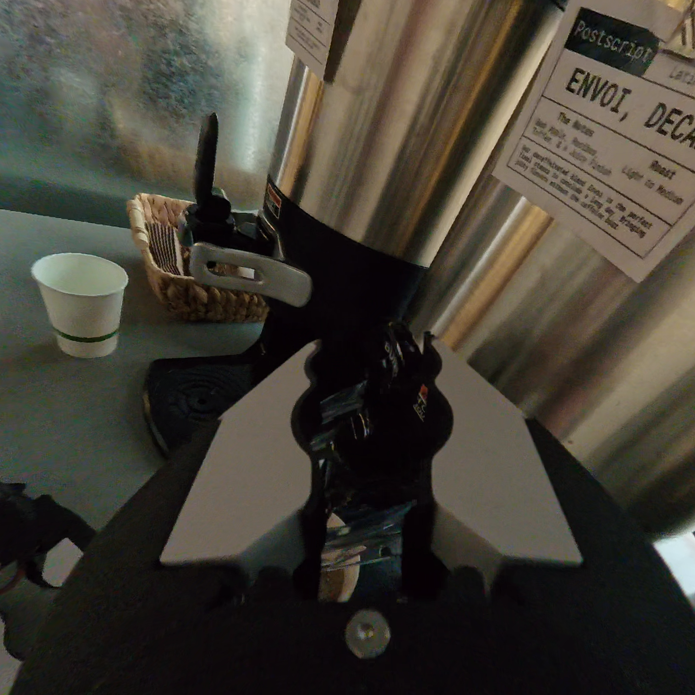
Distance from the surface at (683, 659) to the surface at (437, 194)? A straight line from the surface at (437, 194) to the surface at (683, 659) would be 313 millimetres long.
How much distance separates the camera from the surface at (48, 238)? In camera coordinates, the surface at (48, 238) has a depth of 678 millimetres.
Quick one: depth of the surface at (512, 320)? Looking through the camera, the surface at (512, 320) is about 166 millimetres away.
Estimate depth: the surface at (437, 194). The surface at (437, 194) lies at roughly 307 millimetres from the camera.
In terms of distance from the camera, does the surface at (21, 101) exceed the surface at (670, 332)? Yes
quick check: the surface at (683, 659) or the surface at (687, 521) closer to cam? From the camera's viewpoint, the closer of the surface at (683, 659) and the surface at (687, 521) is the surface at (683, 659).
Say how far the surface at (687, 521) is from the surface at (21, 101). Taking depth into account, the surface at (687, 521) and the surface at (21, 101) are 986 millimetres apart.
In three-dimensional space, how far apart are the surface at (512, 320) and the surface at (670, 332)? The surface at (670, 332) lies at a distance from the surface at (512, 320) of about 57 millimetres.
